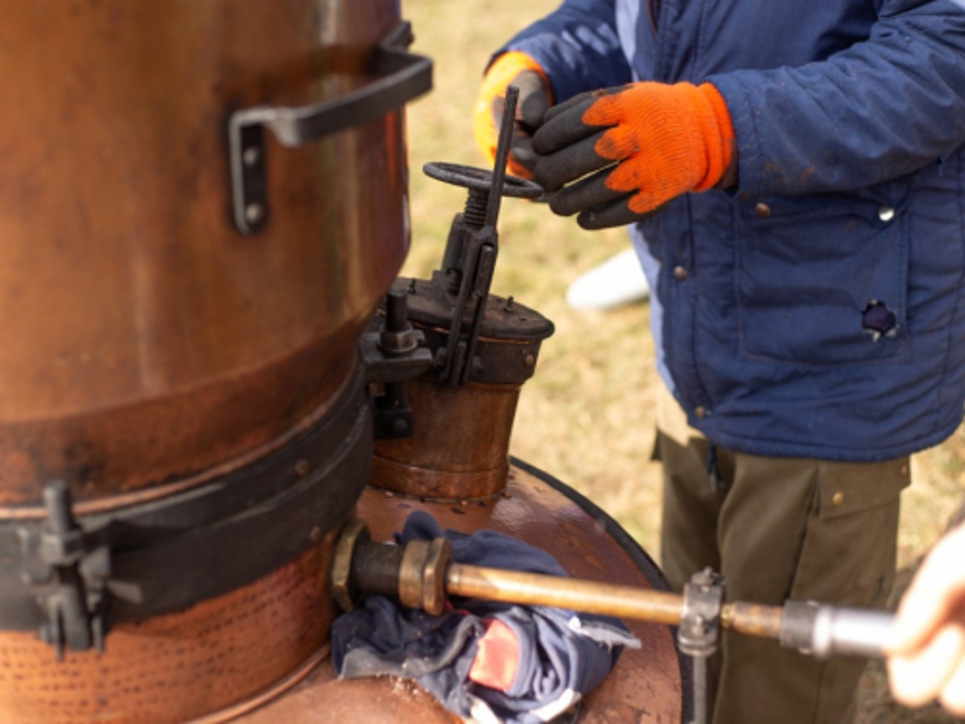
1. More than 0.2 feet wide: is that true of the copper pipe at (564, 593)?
no
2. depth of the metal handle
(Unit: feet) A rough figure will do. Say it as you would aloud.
four feet
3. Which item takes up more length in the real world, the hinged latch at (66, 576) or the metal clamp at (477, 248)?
the metal clamp
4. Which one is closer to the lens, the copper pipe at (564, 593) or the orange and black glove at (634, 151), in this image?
the copper pipe
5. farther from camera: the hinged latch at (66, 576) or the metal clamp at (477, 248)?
the metal clamp
